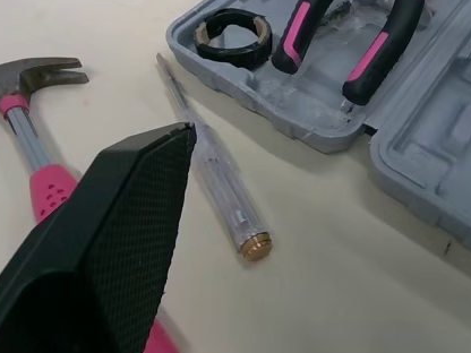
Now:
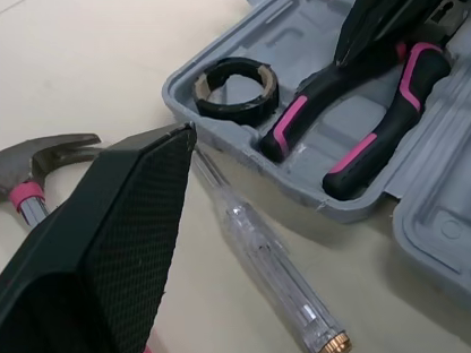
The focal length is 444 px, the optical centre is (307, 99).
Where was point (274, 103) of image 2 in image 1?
[268, 50]
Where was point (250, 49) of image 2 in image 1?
[246, 3]
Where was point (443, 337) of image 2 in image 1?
[408, 242]
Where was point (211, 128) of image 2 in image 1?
[211, 68]
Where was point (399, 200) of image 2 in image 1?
[376, 131]
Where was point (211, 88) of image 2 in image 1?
[209, 36]
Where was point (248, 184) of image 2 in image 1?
[244, 119]
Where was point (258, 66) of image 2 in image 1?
[254, 17]
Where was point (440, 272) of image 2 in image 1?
[408, 187]
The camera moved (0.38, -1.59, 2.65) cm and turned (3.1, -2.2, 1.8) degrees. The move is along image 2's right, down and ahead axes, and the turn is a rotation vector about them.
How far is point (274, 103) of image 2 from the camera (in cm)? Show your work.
Match in image 1: (268, 50)
Lens distortion: small
With the camera's turn undone = (268, 50) rotated by (-3.1, 2.2, -1.8) degrees = (284, 75)
Disparity in y = 75 - 103 = -28 px
Pixels from centre = 75 - 99 = -24 px
Depth = (focal length · move down - pixels from centre · move ahead) / disparity = (444 · (-1.59) - (-24) · 2.65) / (-28) = (-705.96 - (-63.6)) / (-28) = -642.36 / (-28) = 22.9 cm
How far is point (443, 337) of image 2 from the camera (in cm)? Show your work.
Match in image 1: (408, 242)
Lens distortion: small
With the camera's turn undone = (408, 242) rotated by (-3.1, 2.2, -1.8) degrees = (433, 267)
Disparity in y = 267 - 337 = -70 px
Pixels from centre = 267 - 99 = 168 px
Depth = (focal length · move down - pixels from centre · move ahead) / disparity = (444 · (-1.59) - 168 · 2.65) / (-70) = (-705.96 - 445.2) / (-70) = -1151.16 / (-70) = 16.4 cm
